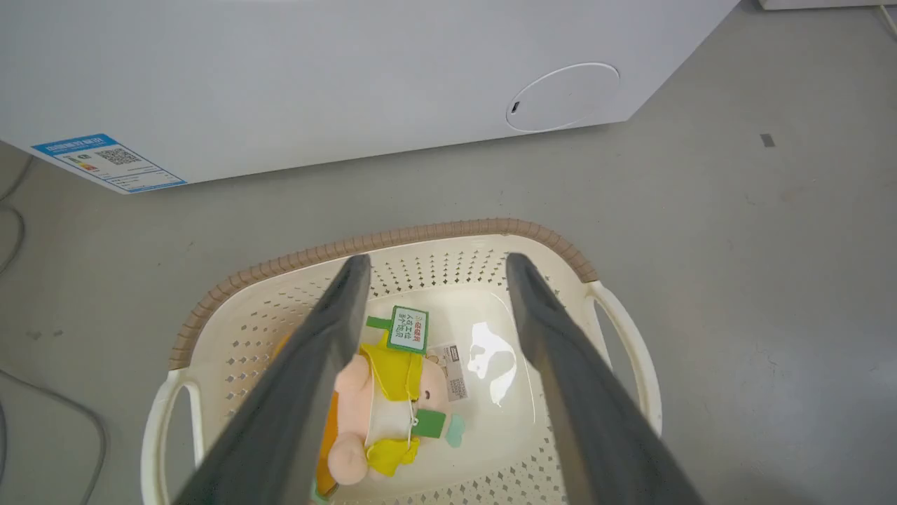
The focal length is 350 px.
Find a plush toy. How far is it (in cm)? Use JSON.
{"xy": [394, 411], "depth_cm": 29.6}
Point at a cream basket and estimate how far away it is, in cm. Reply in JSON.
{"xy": [437, 261], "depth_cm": 29.8}
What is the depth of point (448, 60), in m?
0.27
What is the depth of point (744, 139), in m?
0.46
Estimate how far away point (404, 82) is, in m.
0.29
